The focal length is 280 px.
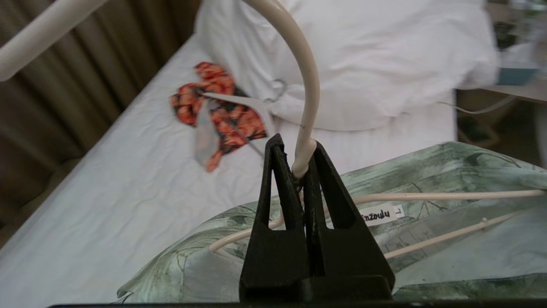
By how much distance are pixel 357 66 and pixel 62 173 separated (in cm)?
165.8

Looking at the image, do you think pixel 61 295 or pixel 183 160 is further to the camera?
pixel 183 160

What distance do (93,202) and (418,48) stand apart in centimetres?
108.8

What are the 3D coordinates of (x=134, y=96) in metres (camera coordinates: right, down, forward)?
(-0.861, -0.356, 1.675)

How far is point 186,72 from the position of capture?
1.144m

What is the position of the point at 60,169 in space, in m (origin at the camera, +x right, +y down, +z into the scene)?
(-1.215, 0.080, 1.539)

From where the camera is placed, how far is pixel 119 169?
2.913ft

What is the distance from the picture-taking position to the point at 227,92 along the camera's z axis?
1.021m

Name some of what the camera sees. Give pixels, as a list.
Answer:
- hanger (307, 85)

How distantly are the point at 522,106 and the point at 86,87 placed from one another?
2.251 meters

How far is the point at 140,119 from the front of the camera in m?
1.006

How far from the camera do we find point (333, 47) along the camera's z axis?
810mm

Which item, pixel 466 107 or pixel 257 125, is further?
pixel 466 107

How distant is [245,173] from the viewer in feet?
2.888

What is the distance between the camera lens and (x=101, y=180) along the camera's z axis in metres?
0.866

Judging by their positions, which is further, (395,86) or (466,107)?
(466,107)

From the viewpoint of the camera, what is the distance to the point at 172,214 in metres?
0.802

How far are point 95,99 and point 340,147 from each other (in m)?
1.384
